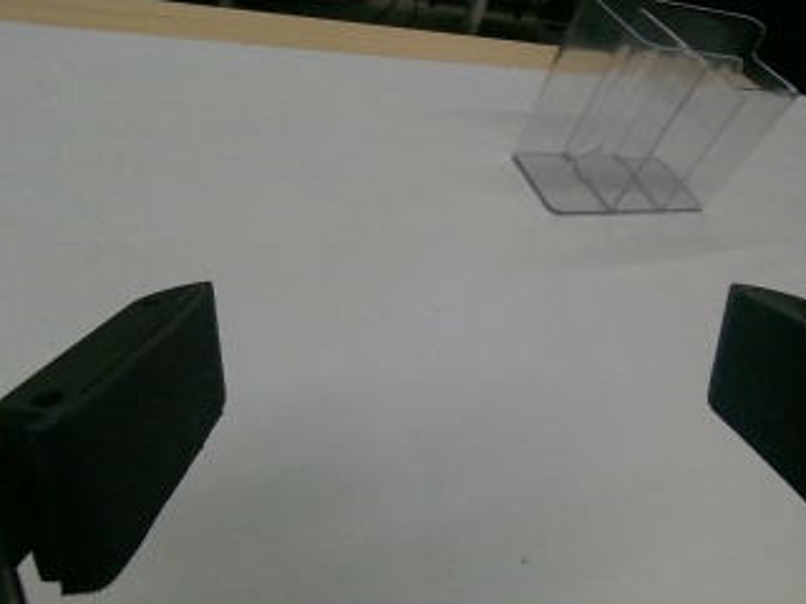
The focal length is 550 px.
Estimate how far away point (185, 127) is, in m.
0.279
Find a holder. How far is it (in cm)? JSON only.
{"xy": [648, 124], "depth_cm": 27.7}
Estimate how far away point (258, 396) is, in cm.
19.3
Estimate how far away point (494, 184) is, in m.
0.319
